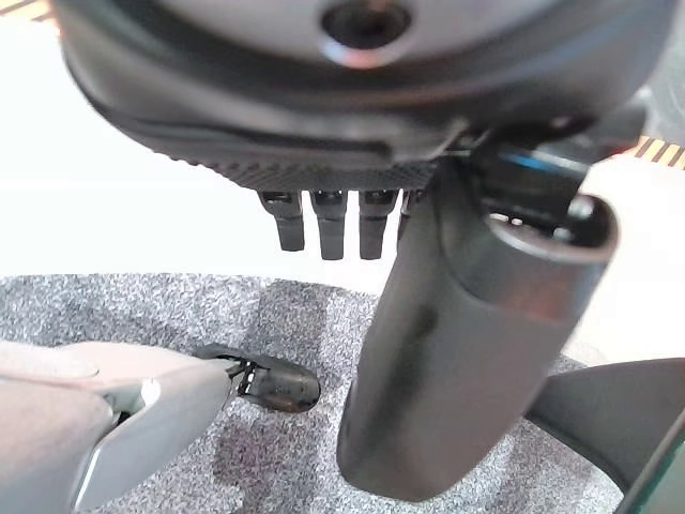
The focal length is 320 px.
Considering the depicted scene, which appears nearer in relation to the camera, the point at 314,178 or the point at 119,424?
the point at 314,178

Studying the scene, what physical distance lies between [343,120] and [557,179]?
3.5cm

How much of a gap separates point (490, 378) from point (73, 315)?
1.837ft

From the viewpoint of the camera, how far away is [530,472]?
530 mm

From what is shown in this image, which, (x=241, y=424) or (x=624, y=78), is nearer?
(x=624, y=78)

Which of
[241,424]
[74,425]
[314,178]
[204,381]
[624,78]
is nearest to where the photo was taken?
[624,78]

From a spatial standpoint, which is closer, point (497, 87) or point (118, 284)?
point (497, 87)

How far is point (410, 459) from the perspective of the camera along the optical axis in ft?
0.246

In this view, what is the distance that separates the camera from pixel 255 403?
453 mm

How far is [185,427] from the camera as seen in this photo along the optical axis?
232 millimetres

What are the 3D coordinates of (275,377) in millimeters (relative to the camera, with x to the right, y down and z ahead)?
(-114, 150, 452)

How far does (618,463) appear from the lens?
354mm

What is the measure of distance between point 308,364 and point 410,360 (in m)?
0.460

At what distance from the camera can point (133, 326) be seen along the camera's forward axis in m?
0.451

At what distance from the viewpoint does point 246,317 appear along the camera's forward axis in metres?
0.486

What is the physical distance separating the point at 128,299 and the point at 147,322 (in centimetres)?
4.2

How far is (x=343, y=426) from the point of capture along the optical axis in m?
0.088

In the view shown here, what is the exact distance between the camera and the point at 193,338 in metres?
0.465

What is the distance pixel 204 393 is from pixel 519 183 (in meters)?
0.277

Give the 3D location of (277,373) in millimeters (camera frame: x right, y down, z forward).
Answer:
(-112, 145, 456)

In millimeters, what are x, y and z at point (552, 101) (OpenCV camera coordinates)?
(28, -24, 47)

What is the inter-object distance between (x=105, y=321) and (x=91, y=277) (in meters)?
0.066

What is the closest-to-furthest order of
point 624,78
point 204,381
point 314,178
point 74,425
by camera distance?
point 624,78
point 314,178
point 74,425
point 204,381
